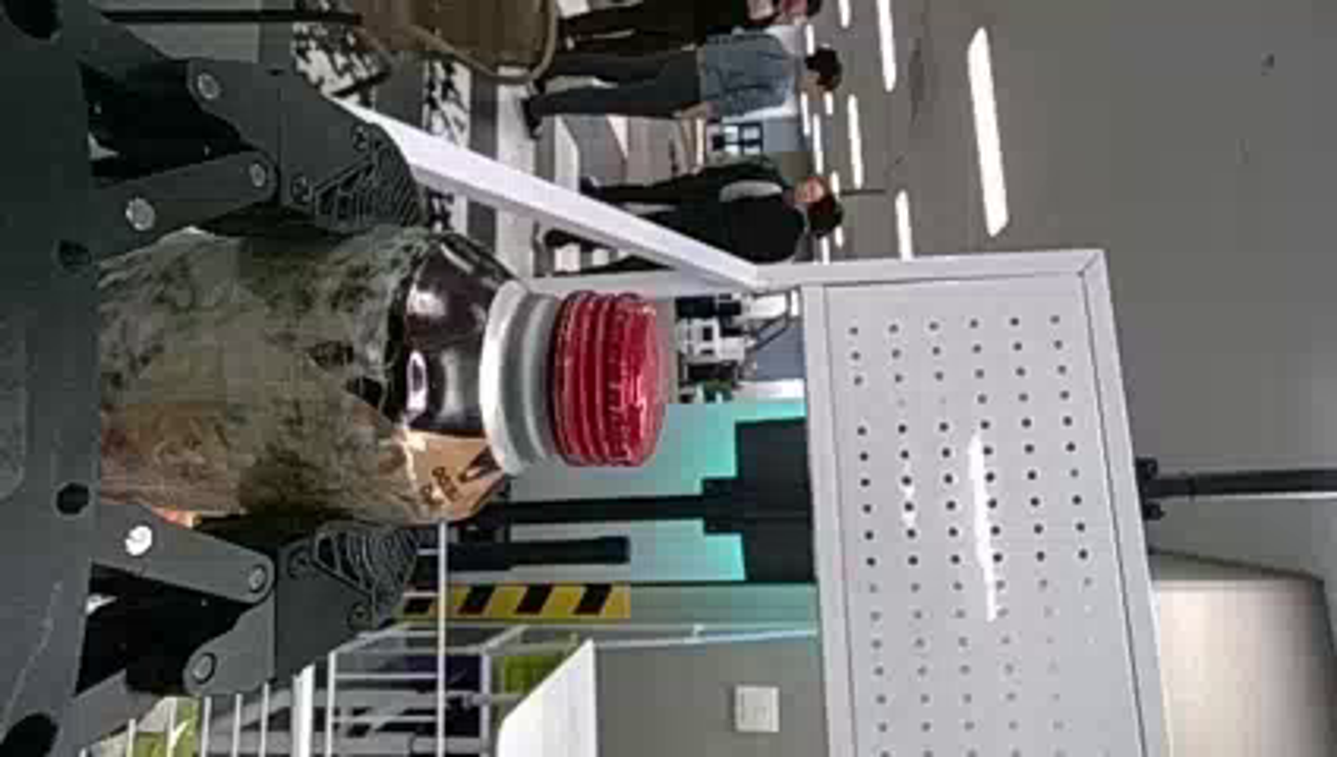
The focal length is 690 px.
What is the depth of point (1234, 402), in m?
2.10
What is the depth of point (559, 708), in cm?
134.1
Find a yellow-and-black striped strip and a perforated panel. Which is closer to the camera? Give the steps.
Yellow-and-black striped strip: at (537, 604), depth ≈ 201.5 cm
Perforated panel: at (975, 616), depth ≈ 40.0 cm
Compare the depths: 40.0 < 201.5
Answer: perforated panel
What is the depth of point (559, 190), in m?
0.31
